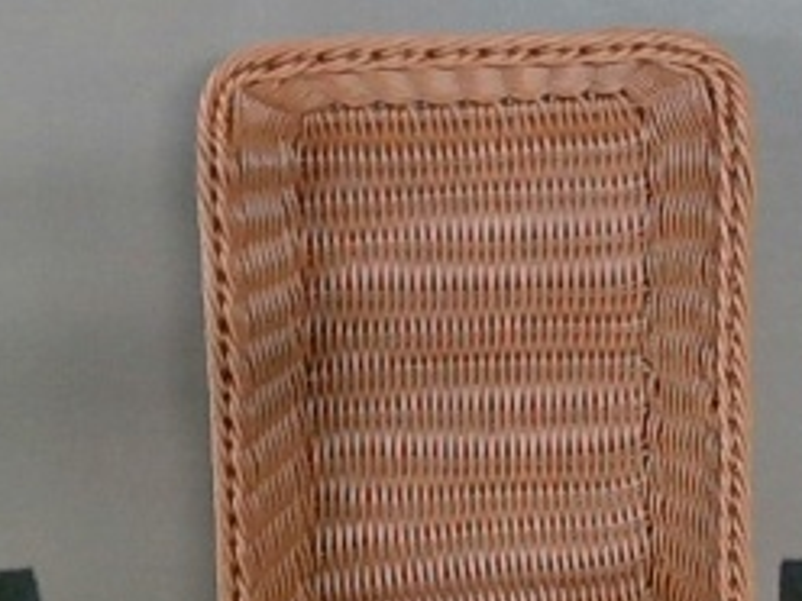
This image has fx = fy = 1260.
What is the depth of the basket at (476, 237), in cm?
57.4
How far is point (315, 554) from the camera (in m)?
0.63
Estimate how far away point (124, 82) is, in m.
0.61
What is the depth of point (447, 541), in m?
0.64
